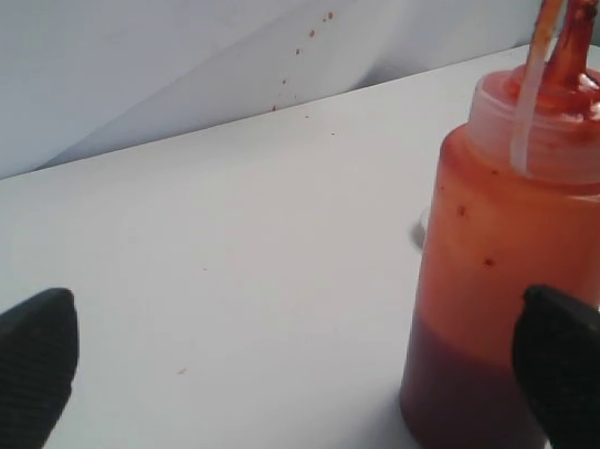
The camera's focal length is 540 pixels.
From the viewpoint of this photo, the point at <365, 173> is 19.9 in away.
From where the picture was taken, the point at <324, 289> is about 14.3 in away.
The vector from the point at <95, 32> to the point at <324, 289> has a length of 11.9 in.
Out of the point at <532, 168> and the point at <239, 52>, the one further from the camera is the point at <239, 52>.
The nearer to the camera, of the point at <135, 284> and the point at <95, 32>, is the point at <135, 284>.
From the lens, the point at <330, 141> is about 22.3 in away.
